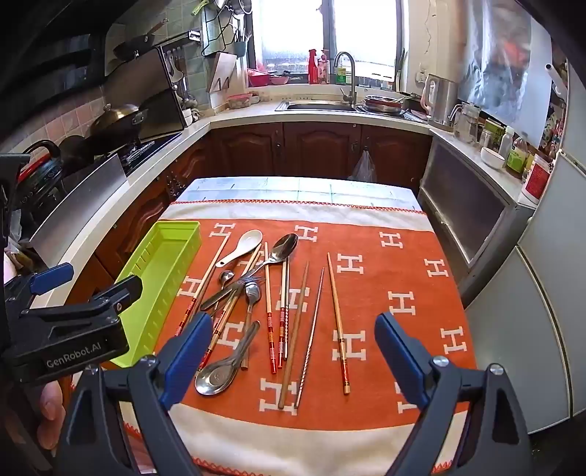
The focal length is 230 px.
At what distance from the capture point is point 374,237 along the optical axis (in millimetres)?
424

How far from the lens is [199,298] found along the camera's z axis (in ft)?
1.090

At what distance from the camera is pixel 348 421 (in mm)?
206

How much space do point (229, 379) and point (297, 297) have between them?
6.17 inches

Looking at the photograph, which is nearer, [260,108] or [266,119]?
[266,119]

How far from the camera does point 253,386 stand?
0.243m

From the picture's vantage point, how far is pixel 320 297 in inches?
13.19

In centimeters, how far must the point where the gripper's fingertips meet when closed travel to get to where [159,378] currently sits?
8.4

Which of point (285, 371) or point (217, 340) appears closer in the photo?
point (285, 371)

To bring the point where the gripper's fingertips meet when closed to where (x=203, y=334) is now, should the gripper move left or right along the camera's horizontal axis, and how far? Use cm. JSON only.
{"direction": "left", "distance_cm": 4.7}

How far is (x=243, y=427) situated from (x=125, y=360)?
0.676 ft

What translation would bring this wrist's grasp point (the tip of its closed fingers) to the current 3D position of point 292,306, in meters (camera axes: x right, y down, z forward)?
(-0.003, 0.043, 0.197)

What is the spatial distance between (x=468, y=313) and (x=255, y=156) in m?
1.159

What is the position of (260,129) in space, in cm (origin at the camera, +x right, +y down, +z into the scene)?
(-15.1, -56.3, 90.7)

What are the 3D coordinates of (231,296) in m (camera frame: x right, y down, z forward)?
(-0.095, 0.066, 0.331)

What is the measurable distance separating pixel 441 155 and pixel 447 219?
0.976 ft

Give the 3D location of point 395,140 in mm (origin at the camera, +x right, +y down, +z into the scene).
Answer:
(484, -536, 895)

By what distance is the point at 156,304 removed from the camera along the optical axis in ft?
0.916

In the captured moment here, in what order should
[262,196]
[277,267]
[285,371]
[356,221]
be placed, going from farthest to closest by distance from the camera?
[262,196], [356,221], [277,267], [285,371]

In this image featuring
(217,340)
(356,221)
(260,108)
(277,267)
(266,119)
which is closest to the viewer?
(217,340)

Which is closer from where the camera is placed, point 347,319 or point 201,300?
point 347,319

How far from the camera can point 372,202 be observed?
1.695 feet

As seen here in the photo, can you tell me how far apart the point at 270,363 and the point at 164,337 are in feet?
0.554

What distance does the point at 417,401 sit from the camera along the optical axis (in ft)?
0.207

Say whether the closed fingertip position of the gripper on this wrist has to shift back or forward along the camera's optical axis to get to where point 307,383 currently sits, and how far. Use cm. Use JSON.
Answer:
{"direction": "forward", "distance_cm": 11.6}

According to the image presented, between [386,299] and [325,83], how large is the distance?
1447mm

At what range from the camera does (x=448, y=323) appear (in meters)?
0.283
